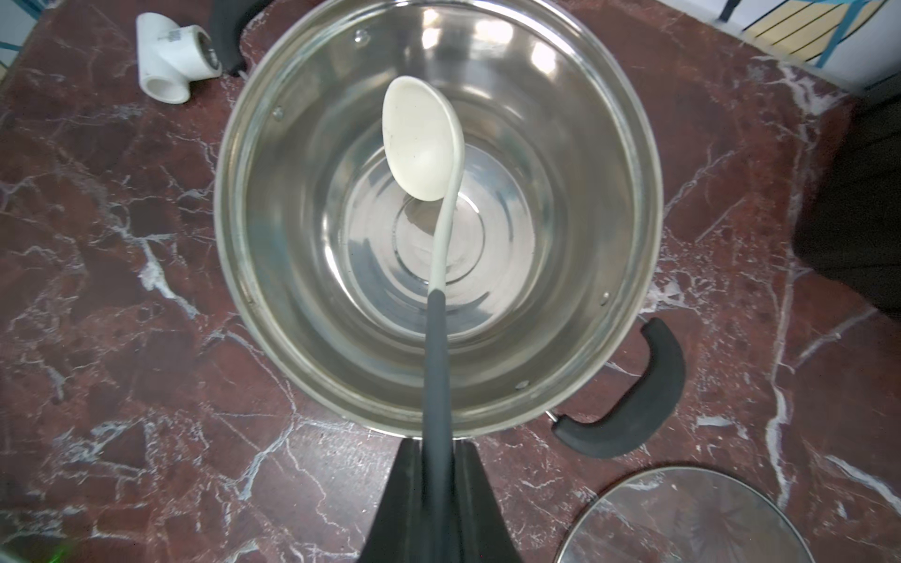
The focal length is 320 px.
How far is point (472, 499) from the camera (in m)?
0.071
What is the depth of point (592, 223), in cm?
22.6
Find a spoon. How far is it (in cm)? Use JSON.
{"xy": [420, 124], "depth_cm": 21.1}
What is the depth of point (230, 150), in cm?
18.6
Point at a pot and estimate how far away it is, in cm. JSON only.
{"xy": [324, 235], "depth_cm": 27.0}
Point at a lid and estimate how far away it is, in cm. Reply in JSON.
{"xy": [674, 514], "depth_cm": 28.4}
